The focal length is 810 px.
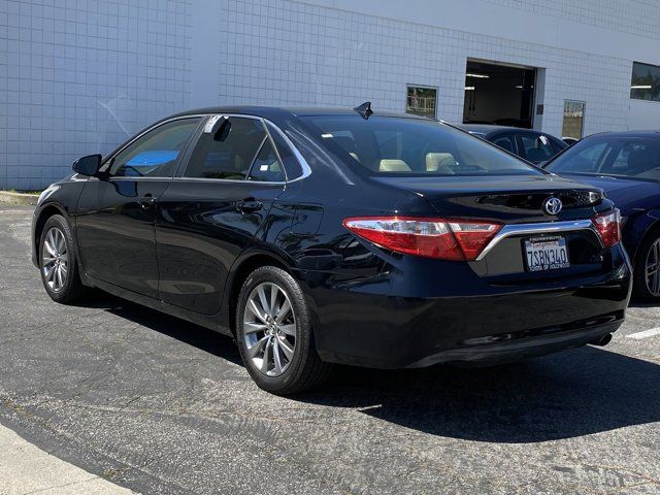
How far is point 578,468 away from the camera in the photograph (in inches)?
141

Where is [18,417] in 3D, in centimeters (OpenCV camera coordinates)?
(-158, 86, 408)

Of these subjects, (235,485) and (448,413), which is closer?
(235,485)

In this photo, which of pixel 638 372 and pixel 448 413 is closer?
pixel 448 413

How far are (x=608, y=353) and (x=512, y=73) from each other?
21875 mm

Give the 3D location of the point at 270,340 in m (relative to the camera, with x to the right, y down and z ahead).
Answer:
(-0.33, 0.52, 4.47)

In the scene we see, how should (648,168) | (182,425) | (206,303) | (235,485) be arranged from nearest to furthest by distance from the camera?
(235,485)
(182,425)
(206,303)
(648,168)

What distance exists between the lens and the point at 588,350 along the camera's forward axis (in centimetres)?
565

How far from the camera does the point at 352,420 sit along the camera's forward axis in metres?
4.14

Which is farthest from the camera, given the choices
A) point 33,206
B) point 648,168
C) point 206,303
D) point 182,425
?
point 33,206

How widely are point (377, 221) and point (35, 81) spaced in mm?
11897

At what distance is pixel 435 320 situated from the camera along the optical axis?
3.76m

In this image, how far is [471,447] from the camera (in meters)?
3.82

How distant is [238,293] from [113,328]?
155 centimetres

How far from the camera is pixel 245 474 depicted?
3.45m

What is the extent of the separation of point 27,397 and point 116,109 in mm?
11538

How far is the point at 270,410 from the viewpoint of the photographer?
13.9 ft

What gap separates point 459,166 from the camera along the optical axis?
468 cm

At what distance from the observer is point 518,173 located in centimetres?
472

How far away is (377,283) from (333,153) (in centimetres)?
91

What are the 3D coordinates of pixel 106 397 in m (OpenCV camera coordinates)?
(-1.22, 0.82, 4.39)

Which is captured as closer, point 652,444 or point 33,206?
point 652,444

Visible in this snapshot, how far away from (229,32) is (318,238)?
13.1m
